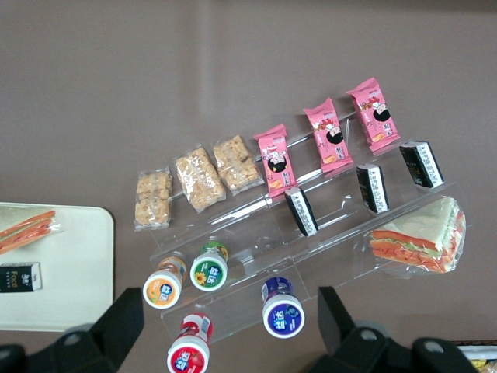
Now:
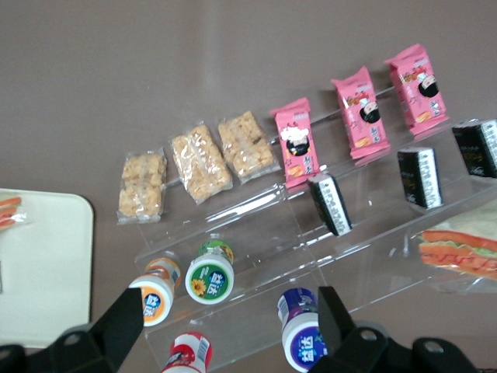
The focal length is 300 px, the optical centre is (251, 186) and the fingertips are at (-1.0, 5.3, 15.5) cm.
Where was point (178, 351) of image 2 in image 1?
[186, 326]
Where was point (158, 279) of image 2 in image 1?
[169, 273]
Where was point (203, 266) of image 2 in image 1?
[203, 262]
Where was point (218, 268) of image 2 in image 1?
[215, 264]
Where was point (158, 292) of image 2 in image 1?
[170, 283]
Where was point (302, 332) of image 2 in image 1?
[276, 307]
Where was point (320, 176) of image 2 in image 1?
[293, 189]
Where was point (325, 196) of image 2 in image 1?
[296, 206]
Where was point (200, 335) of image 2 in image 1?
[203, 315]
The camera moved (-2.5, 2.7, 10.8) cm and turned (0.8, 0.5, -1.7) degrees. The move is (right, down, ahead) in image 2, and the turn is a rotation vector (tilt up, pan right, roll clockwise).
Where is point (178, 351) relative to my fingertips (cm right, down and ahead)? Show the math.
In image 1: (186, 326)
Lens distortion: small
Corrected for the turn = (186, 326) rotated by (-0.8, -0.5, 1.7) degrees = (179, 329)
Shift in y = 329 - 351 = -22 px
Pixels from centre = 329 - 186 = 143 px
Depth = (focal length * move down - pixels from centre * move ahead) / shift = (300 * 2.7 - 143 * 10.8) / (-22) = (810 - 1544.4) / (-22) = -734.4 / (-22) = 33.4 cm
Right of the camera ≈ -8.2 cm
Down from the camera ≈ 18.5 cm
From the fingertips = (right, down, depth) - fingertips = (-8.2, 18.5, 33.4) - (-1.0, 5.3, 15.5) = (-7.2, 13.2, 17.9) cm
If I closed now, would that point be between the fingertips? no
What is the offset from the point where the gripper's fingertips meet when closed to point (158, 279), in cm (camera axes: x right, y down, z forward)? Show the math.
In image 1: (169, 273)
Lens distortion: small
Corrected for the turn = (169, 273) rotated by (-0.8, -0.5, 1.7) degrees = (163, 275)
Shift in x = 163 - 158 = 5 px, too small to triangulate
Depth by eye ≈ 35.0 cm
Right of the camera = (x - centre x) * depth / focal length = (158 - 251) * 35.0 / 300 = -10.8 cm
Down from the camera = (y - centre y) * depth / focal length = (279 - 186) * 35.0 / 300 = 10.8 cm
From the fingertips = (right, down, depth) - fingertips = (-10.8, 10.8, 35.0) - (-1.0, 5.3, 15.5) = (-9.8, 5.5, 19.5) cm
If I closed now, would that point be between the fingertips? no
